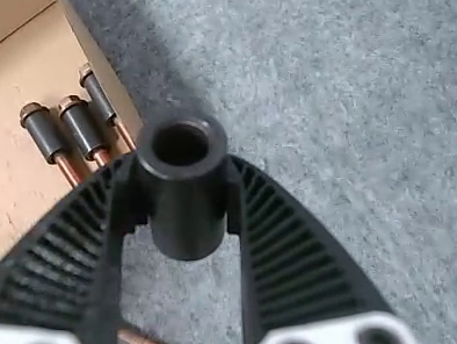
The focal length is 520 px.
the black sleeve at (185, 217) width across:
2.0 cm
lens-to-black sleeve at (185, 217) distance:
12.1 cm
